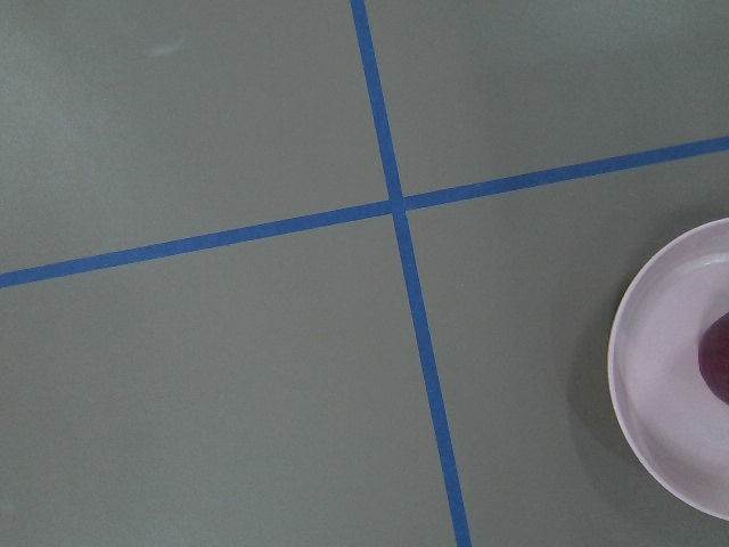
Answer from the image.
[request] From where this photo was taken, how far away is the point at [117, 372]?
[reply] Around 360 millimeters.
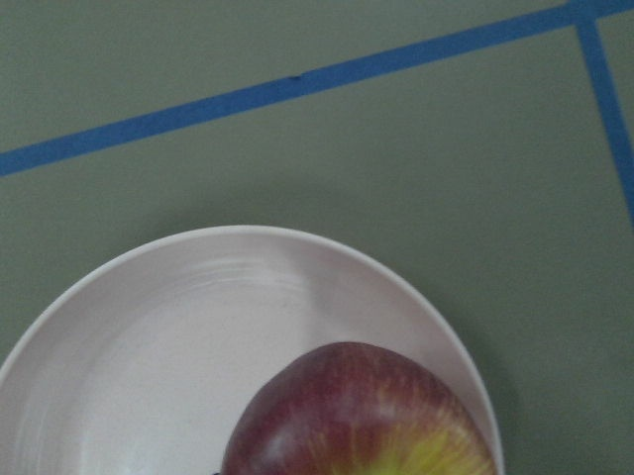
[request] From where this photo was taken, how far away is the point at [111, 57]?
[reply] Around 199 millimeters.
